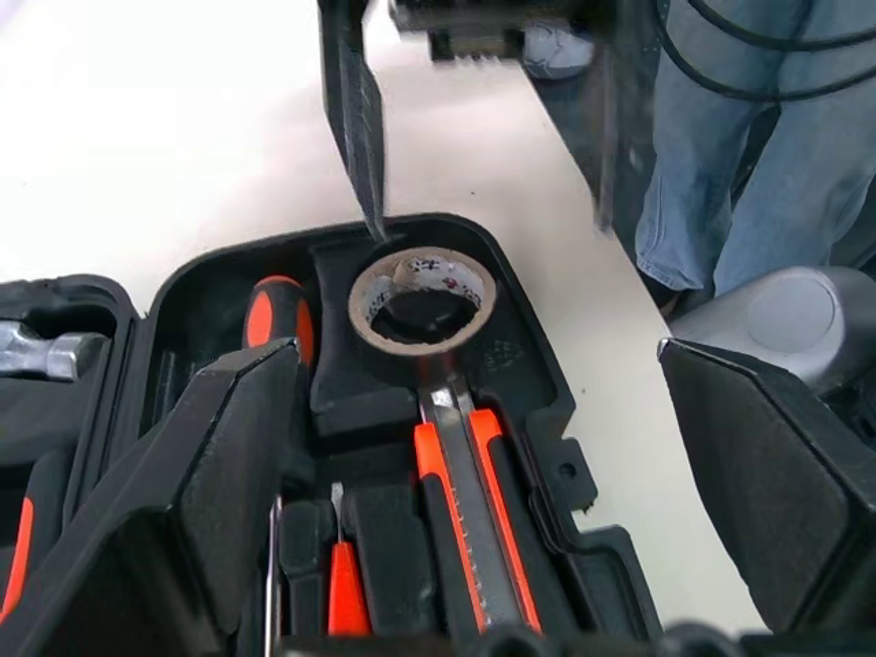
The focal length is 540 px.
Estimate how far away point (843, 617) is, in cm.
6.1
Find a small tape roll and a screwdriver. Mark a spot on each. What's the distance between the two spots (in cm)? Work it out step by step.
Small tape roll: at (424, 267), depth ≈ 20.9 cm
Screwdriver: at (348, 612), depth ≈ 14.4 cm
Difference in the image plane ≈ 10.2 cm
Depth difference = 20.9 - 14.4 = 6.5 cm
Distance = √(difference in the image plane² + depth difference²) = √(10.2² + 6.5²) = 12.1 cm
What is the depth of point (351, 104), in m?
0.159
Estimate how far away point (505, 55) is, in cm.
18.3
